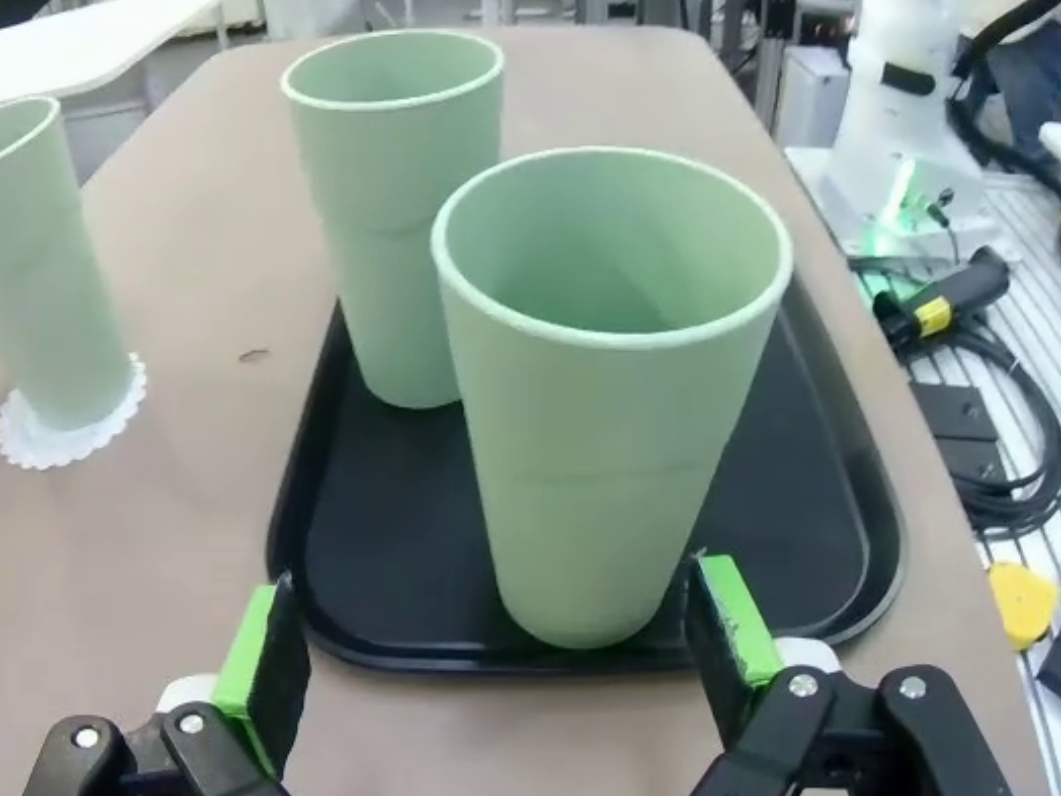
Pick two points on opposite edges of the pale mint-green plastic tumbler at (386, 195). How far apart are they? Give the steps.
Real span ≈ 16.9 cm
Edge pixels: (378, 396), (394, 32)
Apparent span = √((394 - 378)² + (396 - 32)²) = 364 px
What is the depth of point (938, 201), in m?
0.681
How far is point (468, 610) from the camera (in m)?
0.268
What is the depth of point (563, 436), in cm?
16.4
